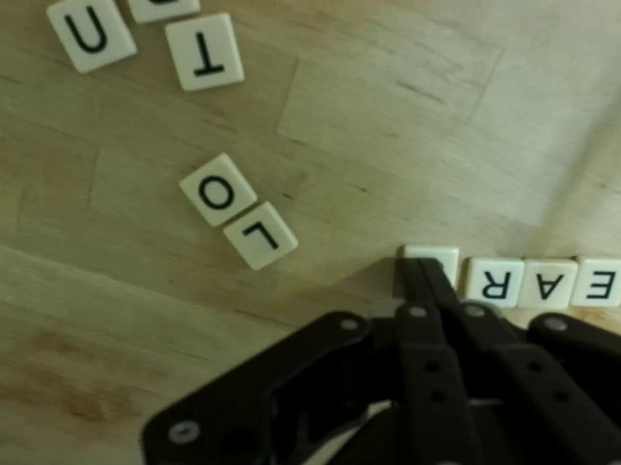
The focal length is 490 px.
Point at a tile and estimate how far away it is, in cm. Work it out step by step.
Location: (202, 41)
Opposite edges: (173, 60), (236, 45)
Size in pixels = √((236 - 173)² + (60 - 45)²) = 65 px
Actual size ≈ 1.9 cm
Depth = focal length · actual size / size in pixels = 490 · 1.9 / 65 = 14.3 cm
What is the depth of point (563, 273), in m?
0.172
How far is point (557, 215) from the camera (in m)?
0.167
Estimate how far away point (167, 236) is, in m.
0.169
